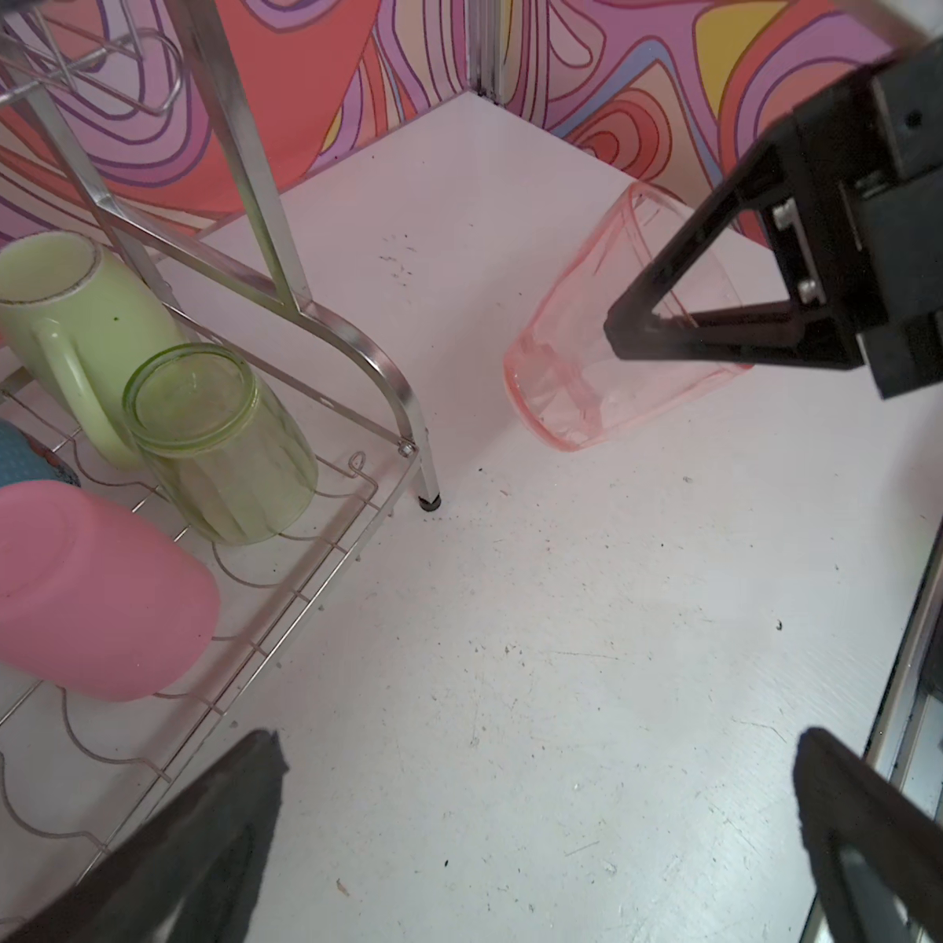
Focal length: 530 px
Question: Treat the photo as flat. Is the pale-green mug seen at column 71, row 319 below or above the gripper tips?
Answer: The pale-green mug seen at column 71, row 319 appears above the gripper tips in the photo.

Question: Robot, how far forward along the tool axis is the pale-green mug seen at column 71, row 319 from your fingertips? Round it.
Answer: 22cm in the pointing direction.

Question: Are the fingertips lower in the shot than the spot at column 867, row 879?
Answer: No.

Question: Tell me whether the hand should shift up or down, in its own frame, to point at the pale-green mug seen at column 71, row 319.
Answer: Shift up.

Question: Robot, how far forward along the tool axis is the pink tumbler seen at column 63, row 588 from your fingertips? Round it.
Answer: 11cm in the pointing direction.

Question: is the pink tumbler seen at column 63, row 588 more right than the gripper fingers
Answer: No

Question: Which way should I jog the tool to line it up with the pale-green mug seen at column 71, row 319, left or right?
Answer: Looks like left.

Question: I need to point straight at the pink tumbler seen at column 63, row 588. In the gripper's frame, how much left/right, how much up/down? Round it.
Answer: You'd move 18cm left and 5cm down.

